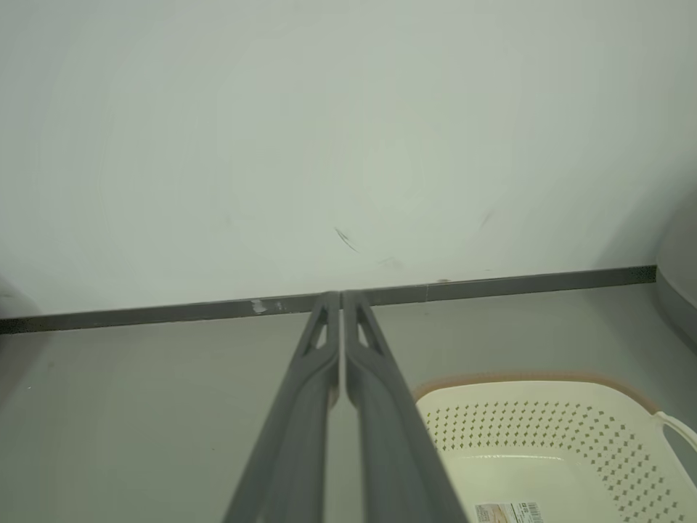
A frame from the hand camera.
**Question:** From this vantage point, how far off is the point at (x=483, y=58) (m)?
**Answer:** 0.471

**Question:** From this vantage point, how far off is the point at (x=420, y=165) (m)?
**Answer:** 0.568

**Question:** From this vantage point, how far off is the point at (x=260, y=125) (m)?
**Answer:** 0.526

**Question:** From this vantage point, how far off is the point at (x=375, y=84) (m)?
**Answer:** 0.492

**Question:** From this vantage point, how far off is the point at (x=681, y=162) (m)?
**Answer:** 0.564

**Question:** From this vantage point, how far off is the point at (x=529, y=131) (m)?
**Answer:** 0.534

